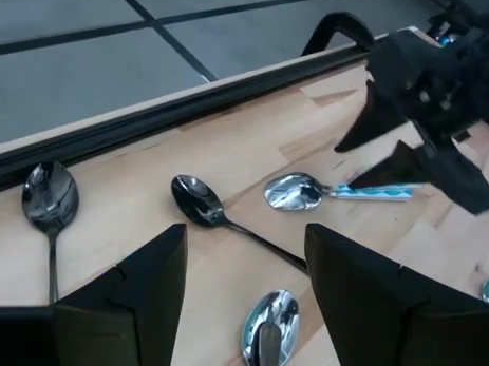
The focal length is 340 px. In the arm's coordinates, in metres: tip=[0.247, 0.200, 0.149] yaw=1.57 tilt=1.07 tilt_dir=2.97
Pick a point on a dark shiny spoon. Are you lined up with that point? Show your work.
Dark shiny spoon: pixel (198, 201)
Spot straight below the gripper: (164, 353)
Gap right in the image ≈ 0.014 m
Gap up in the image ≈ 0.111 m
Image right, in the arm's axes = (cos(yaw), sin(yaw)) = (cos(1.57), sin(1.57)) = (0.001, 1.000)
Image up, in the arm's axes = (-sin(yaw), cos(yaw)) = (-1.000, 0.001)
Move = gap right · image right + gap up · image up = 0.014 · (0.001, 1.000) + 0.111 · (-1.000, 0.001) = (-0.111, 0.014) m
Goal = tip + move = (0.247, 0.200) + (-0.111, 0.014) = (0.136, 0.214) m
Length of the move = √((-0.111)² + 0.014²) = 0.112 m
Lined up (within 0.02 m)? 0.112 ≥ 0.02, so no
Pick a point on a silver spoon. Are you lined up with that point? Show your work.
Silver spoon: pixel (276, 309)
Spot straight below the gripper: (164, 353)
Gap right in the image ≈ 0.074 m
Gap up in the image ≈ 0.030 m
Image right, in the arm's axes = (cos(yaw), sin(yaw)) = (cos(1.57), sin(1.57)) = (0.001, 1.000)
Image up, in the arm's axes = (-sin(yaw), cos(yaw)) = (-1.000, 0.001)
Move = gap right · image right + gap up · image up = 0.074 · (0.001, 1.000) + 0.030 · (-1.000, 0.001) = (-0.030, 0.074) m
Goal = tip + move = (0.247, 0.200) + (-0.030, 0.074) = (0.217, 0.274) m
Length of the move = √((-0.030)² + 0.074²) = 0.080 m
Lined up (within 0.02 m)? 0.080 ≥ 0.02, so no
